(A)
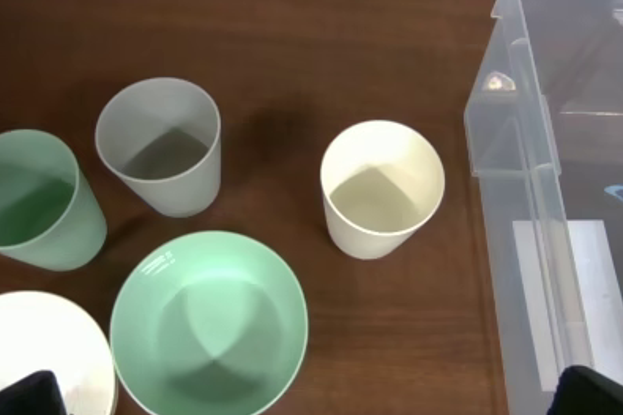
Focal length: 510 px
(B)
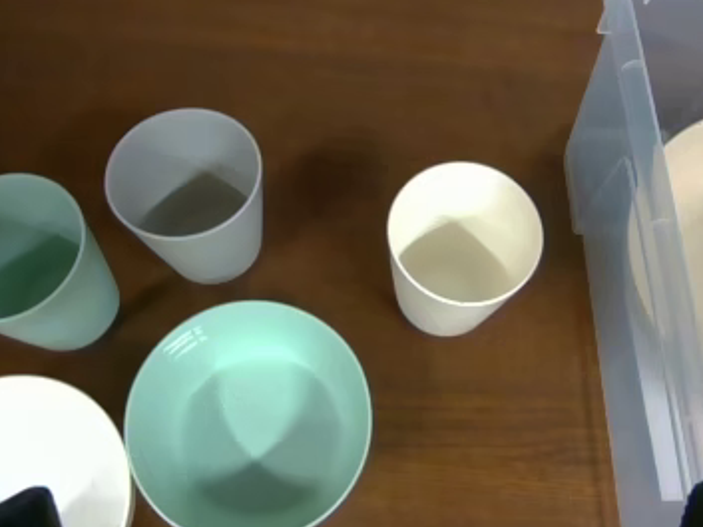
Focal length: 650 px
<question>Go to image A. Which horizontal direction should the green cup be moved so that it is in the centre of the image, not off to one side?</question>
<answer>right</answer>
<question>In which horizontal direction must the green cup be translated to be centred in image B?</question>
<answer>right</answer>
